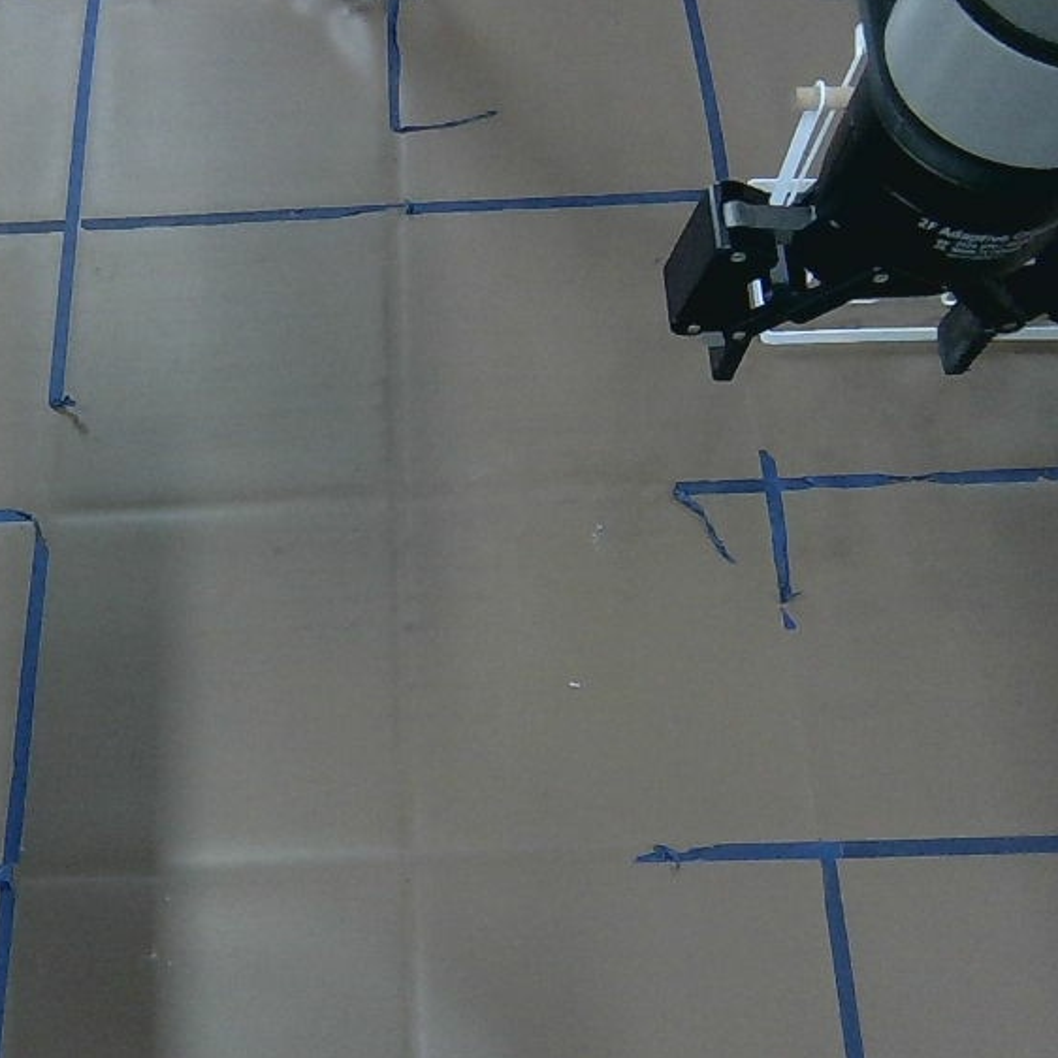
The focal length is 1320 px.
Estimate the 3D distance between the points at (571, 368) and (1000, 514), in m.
0.296
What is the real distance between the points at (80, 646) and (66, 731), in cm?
5.7
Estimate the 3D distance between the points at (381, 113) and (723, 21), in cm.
28.2
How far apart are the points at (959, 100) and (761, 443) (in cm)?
55.4
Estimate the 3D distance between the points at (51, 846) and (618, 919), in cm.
34.2
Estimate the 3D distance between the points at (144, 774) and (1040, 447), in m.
0.622
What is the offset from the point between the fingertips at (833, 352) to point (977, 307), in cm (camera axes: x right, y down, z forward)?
2.8, -0.7, -6.7
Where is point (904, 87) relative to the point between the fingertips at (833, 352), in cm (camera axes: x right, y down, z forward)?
-4.0, -5.1, -17.1
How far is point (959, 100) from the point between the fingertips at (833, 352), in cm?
19.3
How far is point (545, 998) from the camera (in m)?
0.749
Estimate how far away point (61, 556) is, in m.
0.875
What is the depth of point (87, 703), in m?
0.837
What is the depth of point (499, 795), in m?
0.799
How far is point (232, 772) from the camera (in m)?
0.811
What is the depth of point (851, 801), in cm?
78.6
